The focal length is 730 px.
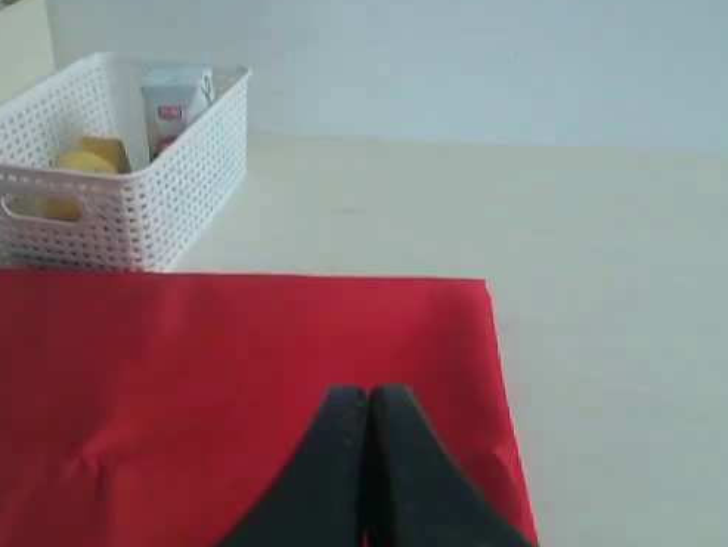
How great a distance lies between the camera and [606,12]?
1.977 feet

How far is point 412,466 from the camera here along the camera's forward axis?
0.296 ft

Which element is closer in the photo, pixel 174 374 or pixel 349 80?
pixel 174 374

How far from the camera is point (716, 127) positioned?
2.149 ft

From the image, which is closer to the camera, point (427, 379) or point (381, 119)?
point (427, 379)

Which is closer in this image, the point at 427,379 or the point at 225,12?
the point at 427,379

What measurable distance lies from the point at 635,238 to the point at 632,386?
16.6 centimetres

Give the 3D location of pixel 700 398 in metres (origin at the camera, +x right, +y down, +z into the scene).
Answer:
(0.188, 0.069, 0.414)

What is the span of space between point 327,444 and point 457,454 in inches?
10.76

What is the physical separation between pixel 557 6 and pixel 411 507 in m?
0.599

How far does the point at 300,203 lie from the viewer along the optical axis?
588 mm

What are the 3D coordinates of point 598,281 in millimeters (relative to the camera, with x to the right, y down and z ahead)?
(161, 5, 503)

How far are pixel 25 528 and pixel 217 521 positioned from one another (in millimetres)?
84

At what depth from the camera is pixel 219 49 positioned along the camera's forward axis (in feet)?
2.138

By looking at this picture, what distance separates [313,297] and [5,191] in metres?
0.205

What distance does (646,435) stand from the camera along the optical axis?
391mm

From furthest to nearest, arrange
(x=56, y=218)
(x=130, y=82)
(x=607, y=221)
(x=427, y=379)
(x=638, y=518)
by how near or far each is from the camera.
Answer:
(x=130, y=82) > (x=607, y=221) > (x=56, y=218) > (x=427, y=379) > (x=638, y=518)

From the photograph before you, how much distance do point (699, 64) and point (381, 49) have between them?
273 millimetres

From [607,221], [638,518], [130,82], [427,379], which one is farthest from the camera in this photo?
[130,82]

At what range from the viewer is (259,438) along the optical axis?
0.373 metres

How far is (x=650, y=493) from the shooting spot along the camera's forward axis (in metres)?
0.361

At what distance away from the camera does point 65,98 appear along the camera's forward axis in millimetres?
581

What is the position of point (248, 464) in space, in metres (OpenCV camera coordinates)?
(-0.056, 0.092, 0.359)
